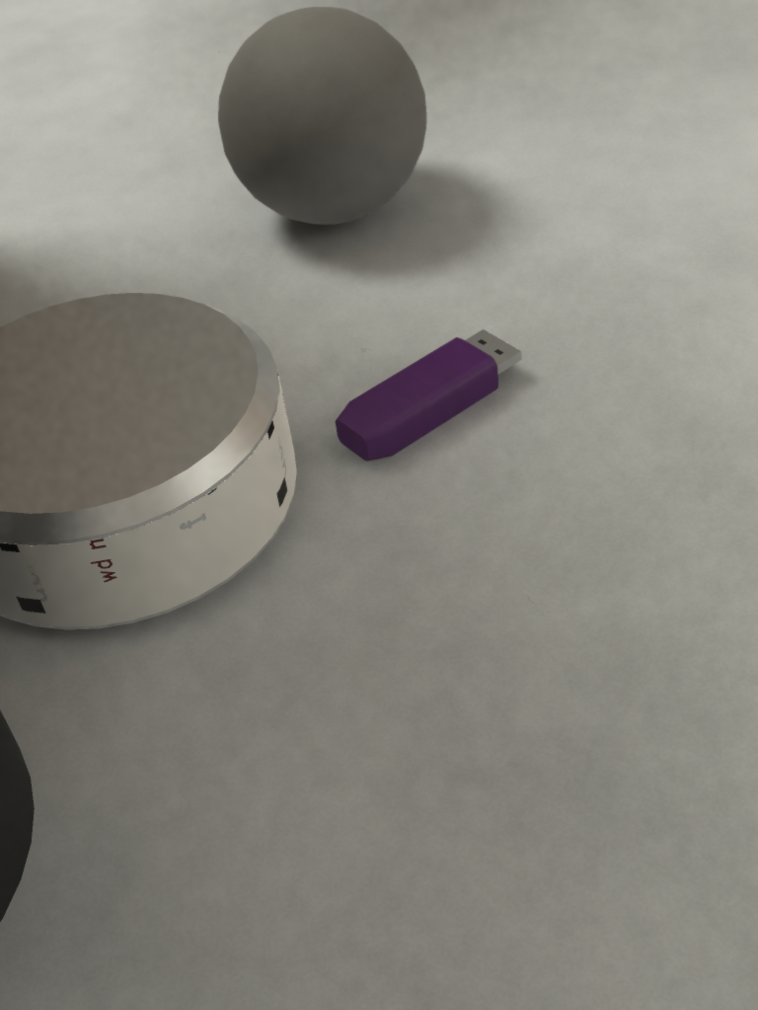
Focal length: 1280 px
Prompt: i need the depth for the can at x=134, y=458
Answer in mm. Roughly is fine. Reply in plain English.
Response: Along the camera's viewing axis, the can at x=134, y=458 is 267 millimeters out.

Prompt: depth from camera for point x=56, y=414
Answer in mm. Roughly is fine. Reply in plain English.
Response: Looking through the camera, point x=56, y=414 is about 280 millimeters away.

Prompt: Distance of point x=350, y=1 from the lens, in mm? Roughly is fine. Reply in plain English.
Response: Point x=350, y=1 has a depth from the camera of 513 millimeters.

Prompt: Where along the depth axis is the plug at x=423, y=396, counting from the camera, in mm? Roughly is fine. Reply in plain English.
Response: Seen from the camera, the plug at x=423, y=396 lies at a depth of 311 millimeters.

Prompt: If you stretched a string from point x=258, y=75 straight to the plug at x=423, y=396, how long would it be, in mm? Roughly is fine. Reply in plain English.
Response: The 3D distance between point x=258, y=75 and the plug at x=423, y=396 comes to 109 millimeters.

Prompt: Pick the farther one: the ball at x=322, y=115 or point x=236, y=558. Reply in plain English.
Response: Comparing how far the ball at x=322, y=115 and point x=236, y=558 are from the camera, the farther is the ball at x=322, y=115.

